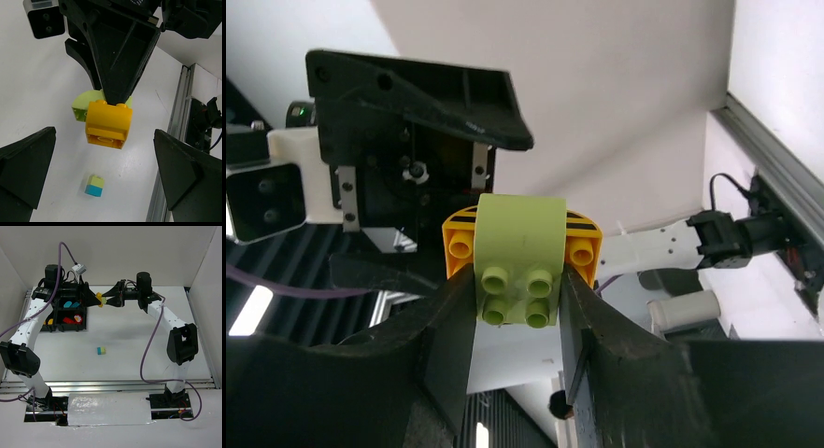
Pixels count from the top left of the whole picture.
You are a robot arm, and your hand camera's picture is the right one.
what depth is the spot at 727,306 at
(Unit: centimetres)
Answer: 94.7 cm
what depth is the yellow brick @ 585,245 at
(Unit: centimetres)
Answer: 13.8 cm
Now find how far the yellow brick @ 585,245 is from the lime-green rounded brick @ 519,252. (Unit: centimetres)
Answer: 2.7 cm
Could you figure out which of the spot at 344,324 and the lime-green rounded brick @ 519,252 is farther away?
Answer: the spot at 344,324
How far back from the lens is the spot at 383,214 in centimetres?
Answer: 23.6 cm
distance from camera to the spot at 638,134 in centimetres?
Answer: 77.3 cm
Estimate the distance between the camera and the spot at 488,58. (Unit: centimetres)
Answer: 64.2 cm
Say which is more distant from the camera: the spot at 537,407 or the spot at 499,283.
Answer: the spot at 537,407
